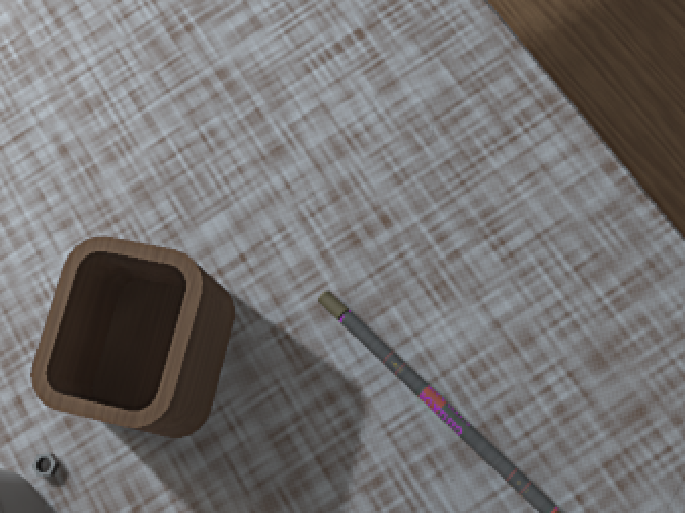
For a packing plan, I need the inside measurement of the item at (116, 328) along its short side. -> About 0.049m.
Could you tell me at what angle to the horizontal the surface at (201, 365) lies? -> About 90 degrees.
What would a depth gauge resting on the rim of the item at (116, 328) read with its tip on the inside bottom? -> About 0.047m.
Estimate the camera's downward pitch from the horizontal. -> About 73 degrees.
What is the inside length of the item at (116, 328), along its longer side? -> About 0.060m.
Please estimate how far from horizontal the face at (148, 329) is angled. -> About 0 degrees.
